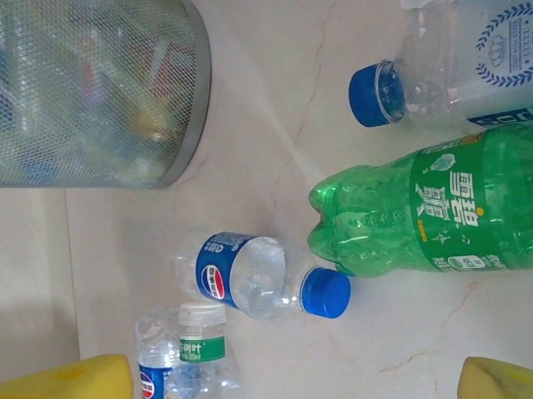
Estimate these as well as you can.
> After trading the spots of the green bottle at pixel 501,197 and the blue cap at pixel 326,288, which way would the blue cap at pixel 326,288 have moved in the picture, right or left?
Right
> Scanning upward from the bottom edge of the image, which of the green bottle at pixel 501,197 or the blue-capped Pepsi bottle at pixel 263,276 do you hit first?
The blue-capped Pepsi bottle
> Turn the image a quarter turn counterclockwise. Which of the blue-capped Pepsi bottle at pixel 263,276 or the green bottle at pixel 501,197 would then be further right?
The blue-capped Pepsi bottle
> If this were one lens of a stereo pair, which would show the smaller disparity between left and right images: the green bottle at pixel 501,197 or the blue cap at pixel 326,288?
The blue cap
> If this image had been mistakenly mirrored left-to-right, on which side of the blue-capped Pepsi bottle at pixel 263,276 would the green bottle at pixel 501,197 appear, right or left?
Left
